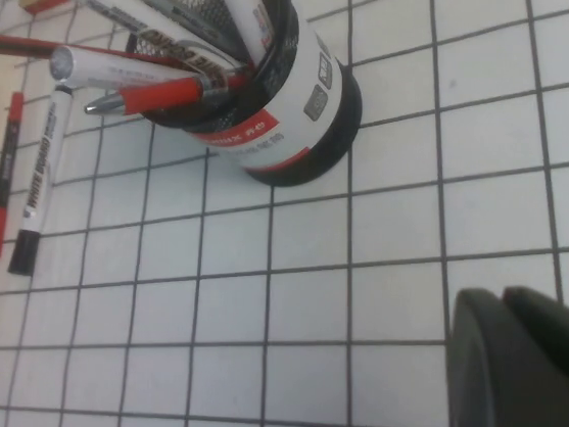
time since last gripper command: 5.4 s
(1) How far back from the lens is the red pen at 167,95, in m? A rough figure will do. Return JSON.
Solution: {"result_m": 0.27}
(2) Which of pixel 441,399 or pixel 255,358 is the shorter distance from the camera? Return JSON.
Solution: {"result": "pixel 441,399"}
(3) Tell me which of pixel 473,362 and pixel 358,240 is more distant from the lens. Return JSON.
Solution: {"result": "pixel 358,240"}
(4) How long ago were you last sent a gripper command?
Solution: My last gripper command was 5.4 s ago.
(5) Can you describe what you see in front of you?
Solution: I see a white surface with a grid of dark lines, and a black mesh holder with a white and red label, filled with pens and markers. A whiteboard marker and another red and black pen or marker lie on the surface to the left. Part of a dark gripper shows at the lower right.
(6) Could you estimate how far pixel 303,383 is from the camera, in m? A rough figure will do. Return JSON.
Solution: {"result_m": 0.31}
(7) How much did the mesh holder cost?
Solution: I can't tell what the holder cost just from looking at it.
